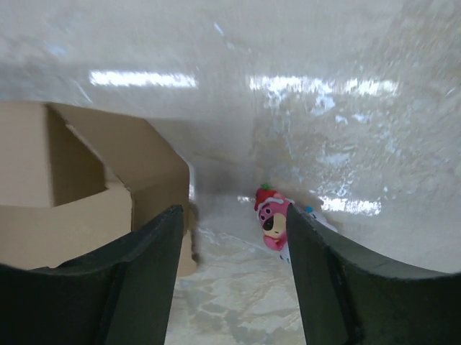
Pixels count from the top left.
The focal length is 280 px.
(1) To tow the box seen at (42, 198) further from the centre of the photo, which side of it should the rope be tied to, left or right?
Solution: Left
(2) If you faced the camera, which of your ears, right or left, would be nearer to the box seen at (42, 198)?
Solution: Right
